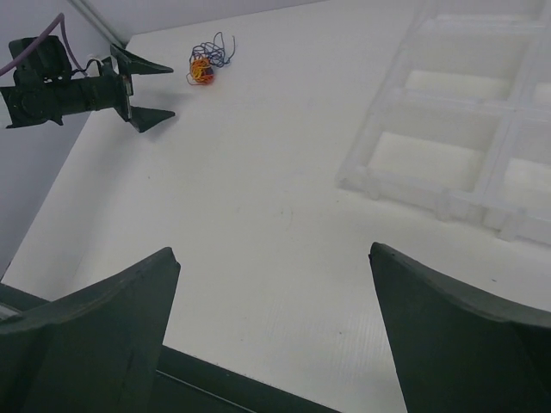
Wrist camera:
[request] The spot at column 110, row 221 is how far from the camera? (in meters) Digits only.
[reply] 0.644
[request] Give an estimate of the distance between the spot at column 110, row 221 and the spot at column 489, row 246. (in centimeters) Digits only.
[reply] 62.4
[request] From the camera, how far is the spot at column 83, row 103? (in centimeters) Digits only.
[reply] 57.0
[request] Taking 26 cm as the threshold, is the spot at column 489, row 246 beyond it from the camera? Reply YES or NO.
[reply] YES
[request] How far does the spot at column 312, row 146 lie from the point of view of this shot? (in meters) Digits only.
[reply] 0.539
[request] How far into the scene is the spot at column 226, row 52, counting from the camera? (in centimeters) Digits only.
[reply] 71.7
